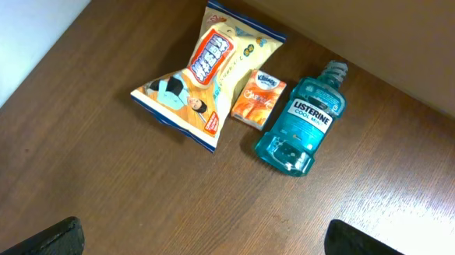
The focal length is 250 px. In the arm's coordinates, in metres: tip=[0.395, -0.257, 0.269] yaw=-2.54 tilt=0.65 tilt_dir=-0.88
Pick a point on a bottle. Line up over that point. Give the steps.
Bottle: at (287, 144)
Where the gripper would land: (216, 203)
Error right in the image ≈ 0.097 m
Error up in the image ≈ 0.081 m
Image right, in the arm's axes = (cos(yaw), sin(yaw)) = (cos(-2.54), sin(-2.54)) = (-0.824, -0.566)
Image up, in the arm's axes = (-sin(yaw), cos(yaw)) = (0.566, -0.824)
Move = error right · image right + error up · image up = 0.097 · (-0.824, -0.566) + 0.081 · (0.566, -0.824) = (-0.034, -0.122) m
New position = tip + move = (0.395, -0.257) + (-0.034, -0.122) = (0.361, -0.379) m
Length of the move = √((-0.034)² + (-0.122)²) = 0.127 m
Lined up already (within 0.02 m)? 0.127 ≥ 0.02, so no
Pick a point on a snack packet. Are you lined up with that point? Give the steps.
Snack packet: at (187, 97)
Where the gripper would land: (216, 203)
Error right in the image ≈ -0.036 m
Error up in the image ≈ 0.134 m
Image right, in the arm's axes = (cos(yaw), sin(yaw)) = (cos(-2.54), sin(-2.54)) = (-0.824, -0.566)
Image up, in the arm's axes = (-sin(yaw), cos(yaw)) = (0.566, -0.824)
Move = error right · image right + error up · image up = -0.036 · (-0.824, -0.566) + 0.134 · (0.566, -0.824) = (0.106, -0.090) m
New position = tip + move = (0.395, -0.257) + (0.106, -0.090) = (0.501, -0.347) m
Length of the move = √(0.106² + (-0.090)²) = 0.139 m
Lined up (within 0.02 m)? 0.139 ≥ 0.02, so no
